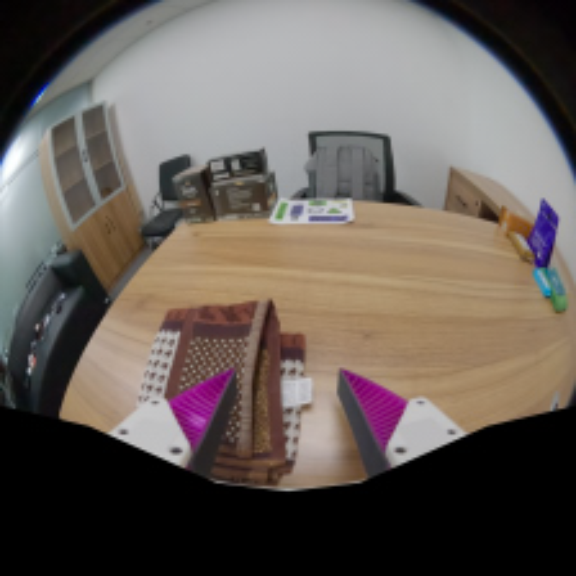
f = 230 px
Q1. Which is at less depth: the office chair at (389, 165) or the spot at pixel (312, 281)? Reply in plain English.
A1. From the camera's viewpoint, the closer of the office chair at (389, 165) and the spot at pixel (312, 281) is the spot at pixel (312, 281).

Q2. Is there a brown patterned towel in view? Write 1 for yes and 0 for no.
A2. 1

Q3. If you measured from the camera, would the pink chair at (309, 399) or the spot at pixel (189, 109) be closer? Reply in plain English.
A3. I can't see the pink chair here.

